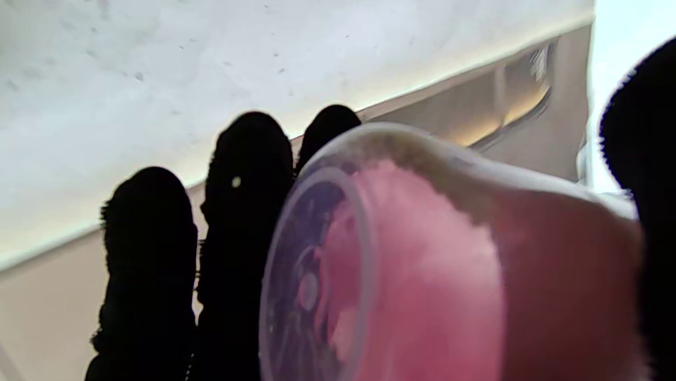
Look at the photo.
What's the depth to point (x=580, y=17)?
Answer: 84.8 centimeters
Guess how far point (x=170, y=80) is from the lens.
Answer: 37.9 centimeters
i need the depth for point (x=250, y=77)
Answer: 42.9 centimeters
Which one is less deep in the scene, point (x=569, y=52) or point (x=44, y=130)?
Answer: Point (x=44, y=130)
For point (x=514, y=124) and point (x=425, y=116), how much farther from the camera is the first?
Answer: 13.5 centimeters
